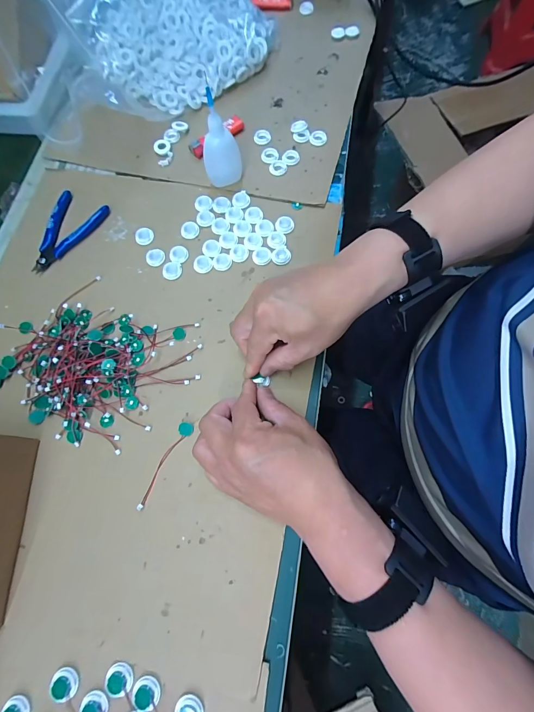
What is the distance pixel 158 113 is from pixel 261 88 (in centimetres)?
15.4

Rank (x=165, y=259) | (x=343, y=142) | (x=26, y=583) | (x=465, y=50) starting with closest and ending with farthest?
(x=26, y=583) < (x=165, y=259) < (x=343, y=142) < (x=465, y=50)

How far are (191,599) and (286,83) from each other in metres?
0.655

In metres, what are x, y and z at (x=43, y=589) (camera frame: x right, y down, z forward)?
(-0.206, 0.216, 0.302)

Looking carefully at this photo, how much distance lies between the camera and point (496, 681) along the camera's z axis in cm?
21.0

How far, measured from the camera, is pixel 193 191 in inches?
17.07

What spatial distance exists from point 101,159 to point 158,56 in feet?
0.590

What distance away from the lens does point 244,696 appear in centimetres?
27.0

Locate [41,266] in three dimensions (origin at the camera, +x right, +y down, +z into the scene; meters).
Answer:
(-0.281, -0.111, 0.407)

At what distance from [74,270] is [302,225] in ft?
0.945

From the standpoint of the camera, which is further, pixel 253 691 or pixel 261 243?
pixel 261 243

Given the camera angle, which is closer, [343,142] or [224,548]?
[224,548]

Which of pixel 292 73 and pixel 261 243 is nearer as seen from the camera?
pixel 261 243

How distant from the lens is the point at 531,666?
0.751 feet

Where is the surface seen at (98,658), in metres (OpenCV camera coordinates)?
(-0.145, 0.261, 0.283)

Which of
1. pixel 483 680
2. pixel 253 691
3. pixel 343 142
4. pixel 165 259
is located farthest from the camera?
pixel 343 142

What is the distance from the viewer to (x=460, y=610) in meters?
0.241

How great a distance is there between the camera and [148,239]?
1.355 ft

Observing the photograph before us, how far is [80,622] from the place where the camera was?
0.960 ft

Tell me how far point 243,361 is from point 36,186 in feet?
1.299

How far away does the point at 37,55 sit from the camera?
1.408ft

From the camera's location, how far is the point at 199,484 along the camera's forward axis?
326 millimetres

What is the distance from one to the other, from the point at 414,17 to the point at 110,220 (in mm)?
2092
